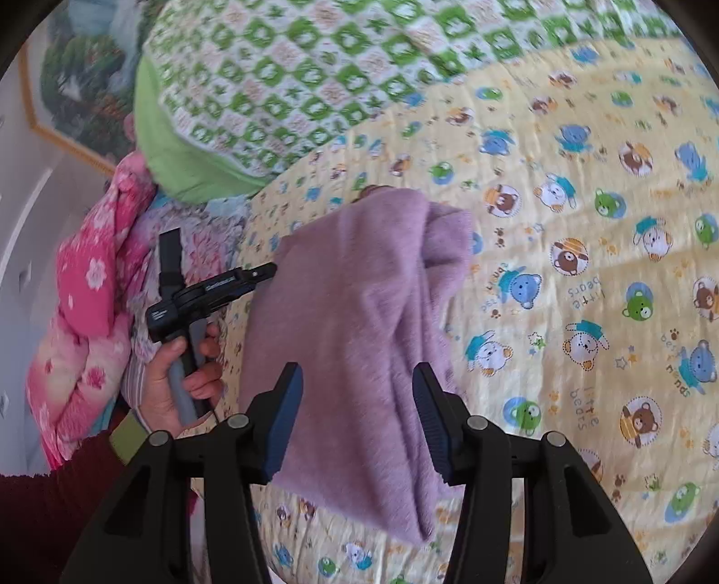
**distance camera the point at (x=558, y=203)**
16.9 centimetres

**Is the point at (x=223, y=222) nearer to the camera than the point at (x=495, y=86), or the other way round?**
the point at (x=495, y=86)

**How far does the point at (x=558, y=203) sit from the point at (x=495, y=86)?**
15.4 centimetres

**What's the depth of the point at (x=131, y=223) in this frame?**
49.6 centimetres

**What is the distance between the camera and the point at (x=465, y=192)?**
22.3 centimetres

**How far is the point at (x=194, y=119) from me, looking through this camera?**
34.7 centimetres

**Tell me the distance between the camera and the point at (x=227, y=122).**
35.4 centimetres

